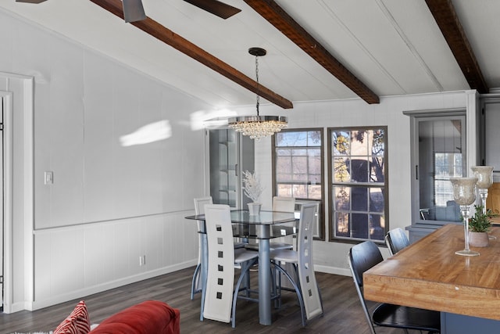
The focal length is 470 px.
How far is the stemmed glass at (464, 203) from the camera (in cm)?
235.2
